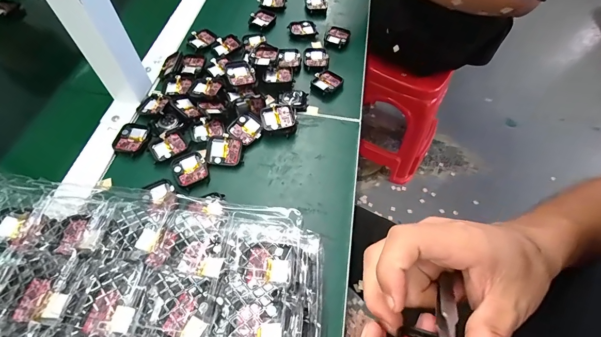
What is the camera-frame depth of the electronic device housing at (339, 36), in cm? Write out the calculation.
Edge pixels: (325, 34), (349, 41)
Real size across the view ≈ 4.1 cm
Size in the image = sqrt((349 - 325)^2 + (41 - 34)^2) = 25 px
Focal length ≈ 310 px
Distance from the camera = focal length * real size / size in the image = 310 * 4.1 / 25 = 50.8 cm
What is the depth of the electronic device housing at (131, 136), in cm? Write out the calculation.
Edge pixels: (113, 140), (149, 140)
Real size across the view ≈ 4.4 cm
Size in the image = 149 - 113 = 36 px
Distance from the camera = focal length * real size / size in the image = 310 * 4.4 / 36 = 37.9 cm
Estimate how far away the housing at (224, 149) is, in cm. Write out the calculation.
Edge pixels: (206, 151), (242, 151)
Real size across the view ≈ 4.4 cm
Size in the image = 242 - 206 = 36 px
Distance from the camera = focal length * real size / size in the image = 310 * 4.4 / 36 = 37.9 cm
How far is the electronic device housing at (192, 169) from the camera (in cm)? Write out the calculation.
Edge pixels: (173, 178), (206, 163)
Real size across the view ≈ 4.3 cm
Size in the image = sqrt((206 - 173)^2 + (178 - 163)^2) = 36 px
Distance from the camera = focal length * real size / size in the image = 310 * 4.3 / 36 = 37.0 cm
